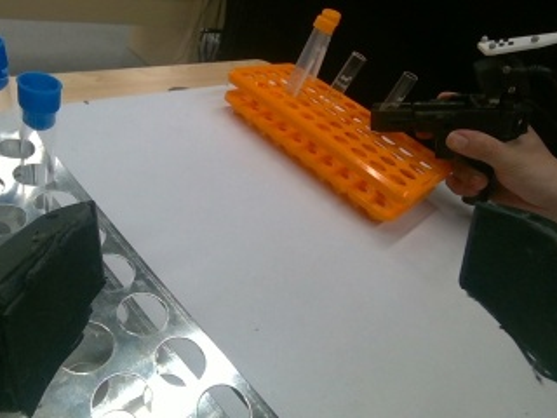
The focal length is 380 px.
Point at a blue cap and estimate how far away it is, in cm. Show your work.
Location: (37, 86)
Edges: (39, 72), (39, 129)
Size in pixels = 129 - 72 = 57 px
Actual size ≈ 2.3 cm
Distance from the camera = focal length * actual size / size in pixels = 380 * 2.3 / 57 = 15.3 cm
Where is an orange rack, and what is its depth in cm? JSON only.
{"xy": [378, 168], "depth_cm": 35.6}
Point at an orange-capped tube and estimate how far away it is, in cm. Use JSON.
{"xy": [310, 61], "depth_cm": 39.6}
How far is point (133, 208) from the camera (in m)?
0.286
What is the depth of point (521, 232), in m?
0.078
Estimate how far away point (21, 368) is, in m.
0.062
